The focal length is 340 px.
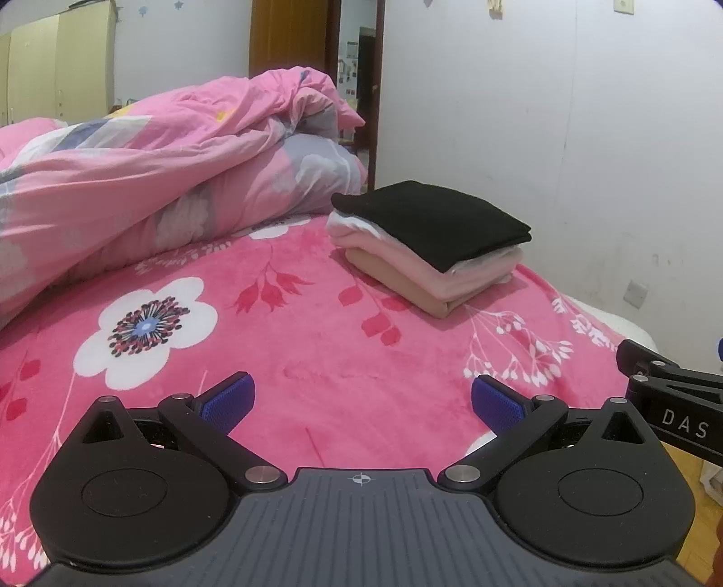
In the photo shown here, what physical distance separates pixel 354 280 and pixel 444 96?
1399 mm

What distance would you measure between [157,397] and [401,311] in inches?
14.47

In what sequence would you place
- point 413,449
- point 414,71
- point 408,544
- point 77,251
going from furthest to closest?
1. point 414,71
2. point 77,251
3. point 413,449
4. point 408,544

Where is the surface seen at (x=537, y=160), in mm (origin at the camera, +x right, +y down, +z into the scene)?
(724, -573, 1192)

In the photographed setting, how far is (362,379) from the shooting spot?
0.389 meters

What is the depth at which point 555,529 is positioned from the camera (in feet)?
0.136

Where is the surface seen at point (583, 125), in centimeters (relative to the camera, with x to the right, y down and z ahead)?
(83.6, -65.7, 96.3)

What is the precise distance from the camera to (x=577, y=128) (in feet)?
3.249

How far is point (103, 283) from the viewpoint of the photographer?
0.527m

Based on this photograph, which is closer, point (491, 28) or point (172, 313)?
point (172, 313)

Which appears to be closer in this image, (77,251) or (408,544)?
(408,544)

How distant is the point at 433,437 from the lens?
0.317 metres

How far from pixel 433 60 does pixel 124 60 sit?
201.1 cm

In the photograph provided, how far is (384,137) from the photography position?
6.451ft

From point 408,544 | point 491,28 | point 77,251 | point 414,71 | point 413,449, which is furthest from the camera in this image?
point 414,71

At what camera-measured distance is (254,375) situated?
389 mm

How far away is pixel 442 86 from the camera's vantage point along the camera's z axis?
146.3 cm

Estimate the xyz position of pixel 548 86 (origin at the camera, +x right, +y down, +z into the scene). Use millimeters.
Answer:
(743, -850, 1013)

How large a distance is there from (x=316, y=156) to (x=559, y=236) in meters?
1.020

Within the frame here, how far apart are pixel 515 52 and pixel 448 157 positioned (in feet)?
2.197

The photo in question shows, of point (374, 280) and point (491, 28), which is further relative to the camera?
point (491, 28)

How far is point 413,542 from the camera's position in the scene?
44 mm

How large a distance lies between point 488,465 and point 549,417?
3.2 centimetres
